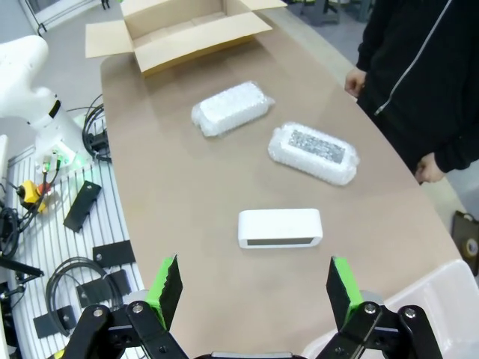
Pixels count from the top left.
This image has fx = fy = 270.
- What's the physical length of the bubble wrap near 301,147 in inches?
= 6.8
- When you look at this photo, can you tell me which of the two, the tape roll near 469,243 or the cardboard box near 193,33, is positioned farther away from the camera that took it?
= tape roll
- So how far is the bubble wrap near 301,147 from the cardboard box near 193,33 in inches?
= 16.3
